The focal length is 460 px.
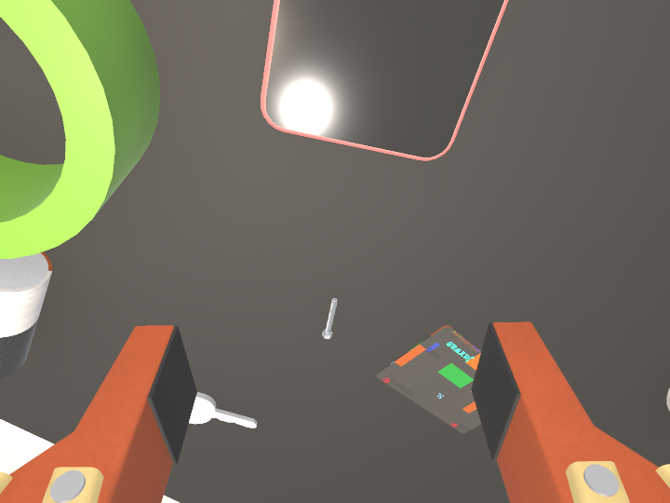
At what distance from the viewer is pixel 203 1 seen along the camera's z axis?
157 mm

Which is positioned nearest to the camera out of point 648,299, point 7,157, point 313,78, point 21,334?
point 313,78

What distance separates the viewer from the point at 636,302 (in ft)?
0.795

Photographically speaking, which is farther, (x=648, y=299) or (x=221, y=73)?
(x=648, y=299)

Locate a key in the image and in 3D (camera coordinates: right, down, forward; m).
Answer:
[210, 411], at (-0.074, 0.096, 0.274)

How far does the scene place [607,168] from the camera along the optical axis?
198 mm

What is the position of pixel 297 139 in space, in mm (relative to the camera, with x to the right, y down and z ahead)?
(-15, -45, 185)

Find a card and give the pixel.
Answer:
[439,377]

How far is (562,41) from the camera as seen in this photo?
0.168 meters

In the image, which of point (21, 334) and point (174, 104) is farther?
point (21, 334)

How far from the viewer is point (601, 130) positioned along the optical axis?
0.617 ft

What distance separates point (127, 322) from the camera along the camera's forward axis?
23.7cm

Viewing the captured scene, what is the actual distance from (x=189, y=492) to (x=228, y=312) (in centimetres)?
17.7

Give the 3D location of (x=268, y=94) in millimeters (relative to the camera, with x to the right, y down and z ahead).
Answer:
(-24, -57, 167)

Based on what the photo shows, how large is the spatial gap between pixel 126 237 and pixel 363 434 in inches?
7.57

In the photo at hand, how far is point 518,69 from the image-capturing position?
0.173m

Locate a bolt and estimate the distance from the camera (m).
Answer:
(328, 330), 0.240 m

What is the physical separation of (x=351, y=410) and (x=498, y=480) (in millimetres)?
140

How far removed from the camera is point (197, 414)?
10.84 inches

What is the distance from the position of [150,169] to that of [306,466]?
0.752 ft
